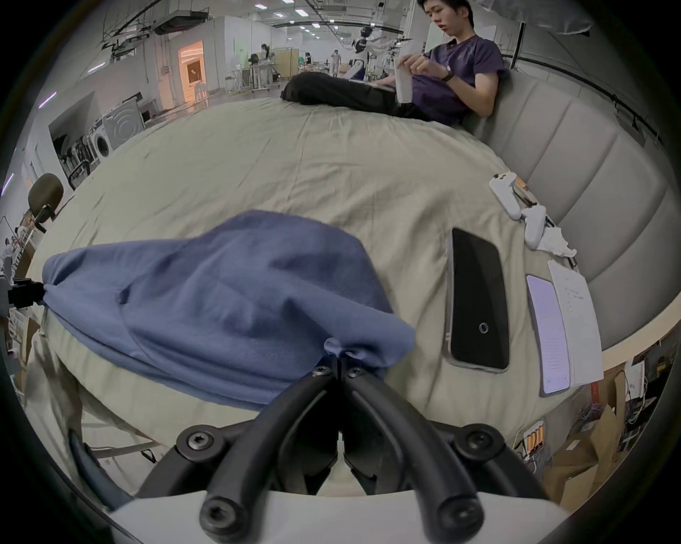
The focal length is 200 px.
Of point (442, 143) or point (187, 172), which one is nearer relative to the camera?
point (187, 172)

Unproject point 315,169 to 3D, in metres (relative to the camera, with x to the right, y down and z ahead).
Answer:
(-0.034, -0.142, 0.253)

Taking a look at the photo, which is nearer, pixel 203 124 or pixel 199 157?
pixel 199 157

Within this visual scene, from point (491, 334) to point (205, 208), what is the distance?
0.342 metres

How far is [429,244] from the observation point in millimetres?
204

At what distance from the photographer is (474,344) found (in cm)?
14.8

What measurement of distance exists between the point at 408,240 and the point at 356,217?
0.060 m

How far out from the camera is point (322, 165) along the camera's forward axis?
0.853 feet

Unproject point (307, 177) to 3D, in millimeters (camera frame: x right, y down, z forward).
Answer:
(-43, -122, 240)

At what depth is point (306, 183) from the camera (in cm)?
23.4

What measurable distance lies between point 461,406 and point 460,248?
0.534ft

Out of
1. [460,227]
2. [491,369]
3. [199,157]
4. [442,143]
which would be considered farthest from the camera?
[442,143]

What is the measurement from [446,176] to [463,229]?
12.8 centimetres

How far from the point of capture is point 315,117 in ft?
1.283

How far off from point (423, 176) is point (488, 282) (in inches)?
7.38

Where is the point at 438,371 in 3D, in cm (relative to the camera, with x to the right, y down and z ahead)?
(8.2, 8.3, 14.2)

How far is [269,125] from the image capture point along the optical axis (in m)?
0.351

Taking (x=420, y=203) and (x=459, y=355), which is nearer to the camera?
(x=459, y=355)

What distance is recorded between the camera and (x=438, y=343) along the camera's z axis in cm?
15.4

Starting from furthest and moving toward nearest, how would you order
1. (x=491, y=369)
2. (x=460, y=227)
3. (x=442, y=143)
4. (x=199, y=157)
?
(x=442, y=143) → (x=199, y=157) → (x=460, y=227) → (x=491, y=369)

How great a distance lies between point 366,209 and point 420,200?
80 millimetres

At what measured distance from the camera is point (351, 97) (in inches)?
19.94

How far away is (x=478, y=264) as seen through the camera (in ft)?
0.633
